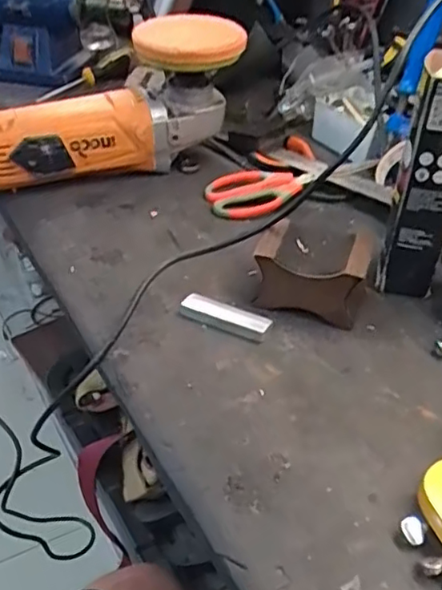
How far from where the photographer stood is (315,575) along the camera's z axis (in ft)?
1.163

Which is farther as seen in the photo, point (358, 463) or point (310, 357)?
point (310, 357)

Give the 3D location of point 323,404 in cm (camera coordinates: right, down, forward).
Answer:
(8.0, 8.6, 46.7)

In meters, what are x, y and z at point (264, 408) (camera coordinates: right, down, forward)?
(0.034, 0.088, 0.462)

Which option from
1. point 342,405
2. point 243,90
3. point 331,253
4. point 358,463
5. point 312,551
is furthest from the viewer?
point 243,90

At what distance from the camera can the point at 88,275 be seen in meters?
0.595

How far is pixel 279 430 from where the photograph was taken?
0.444m

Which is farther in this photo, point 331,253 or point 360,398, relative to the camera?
point 331,253

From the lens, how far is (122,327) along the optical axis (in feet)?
1.709

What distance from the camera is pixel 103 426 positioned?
3.027ft

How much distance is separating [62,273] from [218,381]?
0.672 ft

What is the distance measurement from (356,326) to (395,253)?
80mm

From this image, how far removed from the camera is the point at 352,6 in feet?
2.892

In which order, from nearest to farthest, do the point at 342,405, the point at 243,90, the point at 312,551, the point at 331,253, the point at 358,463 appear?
the point at 312,551, the point at 358,463, the point at 342,405, the point at 331,253, the point at 243,90

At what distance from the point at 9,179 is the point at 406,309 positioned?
457 millimetres

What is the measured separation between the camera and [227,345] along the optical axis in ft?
1.692

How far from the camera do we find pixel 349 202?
27.94 inches

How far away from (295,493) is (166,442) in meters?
0.102

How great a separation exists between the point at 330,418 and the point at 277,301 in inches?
5.10

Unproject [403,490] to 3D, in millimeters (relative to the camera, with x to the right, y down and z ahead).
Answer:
(125, 134, 402)

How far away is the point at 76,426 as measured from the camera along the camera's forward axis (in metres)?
0.925

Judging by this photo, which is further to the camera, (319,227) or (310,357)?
(319,227)

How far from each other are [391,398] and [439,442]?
5.1cm
